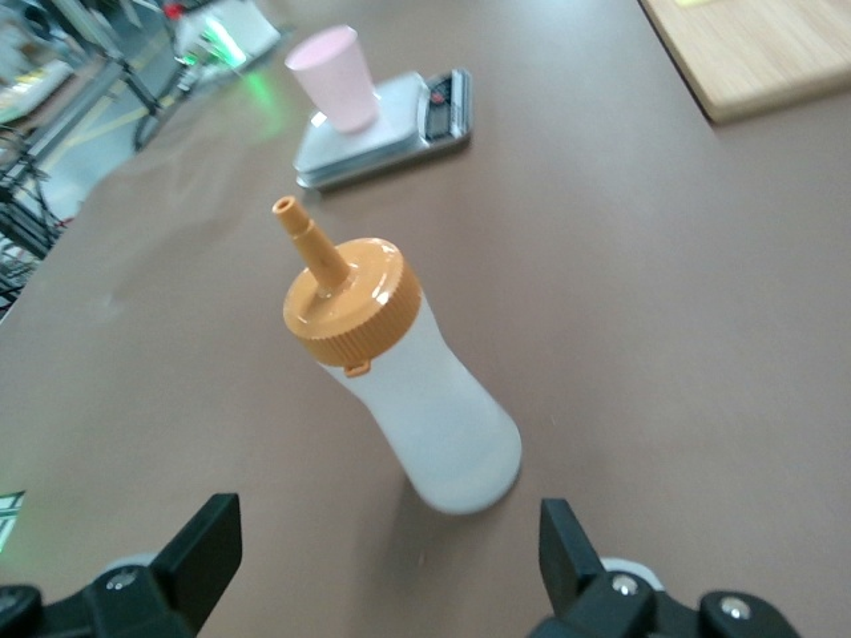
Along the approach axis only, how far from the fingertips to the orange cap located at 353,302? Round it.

Depth-wise, along the approach, the orange cap located at 353,302 lies in front of the fingers by 0.03 m.

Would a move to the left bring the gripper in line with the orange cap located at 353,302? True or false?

true

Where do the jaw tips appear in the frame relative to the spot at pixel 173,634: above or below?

In the frame, the jaw tips are above the spot at pixel 173,634.

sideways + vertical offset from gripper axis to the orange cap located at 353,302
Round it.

Aligning the claw with the orange cap located at 353,302 in the gripper's own frame takes 0.02 m to the left and 0.06 m up.

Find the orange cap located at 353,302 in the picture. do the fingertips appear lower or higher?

The fingertips are lower in the picture.

